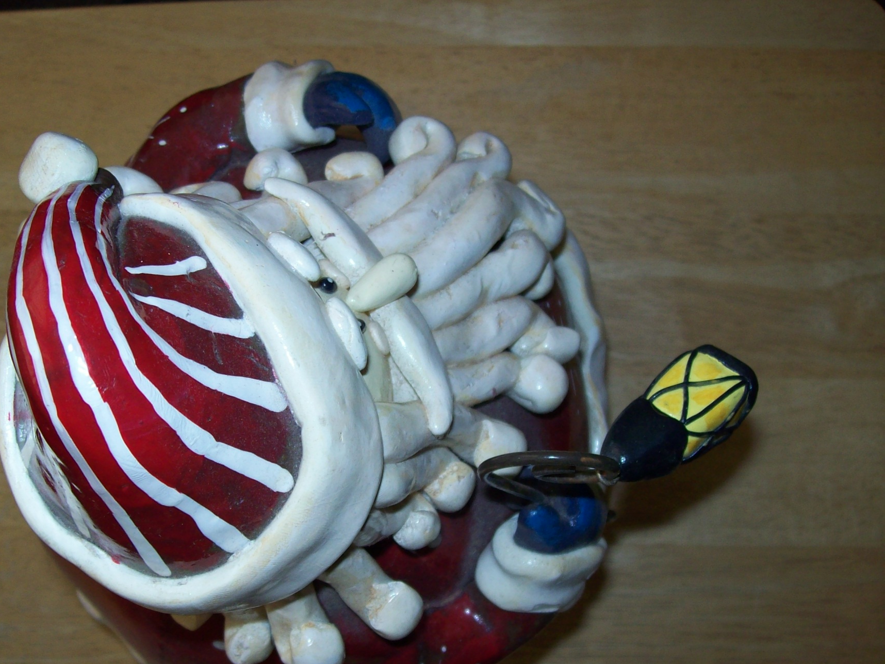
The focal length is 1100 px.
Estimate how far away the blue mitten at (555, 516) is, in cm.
39.0
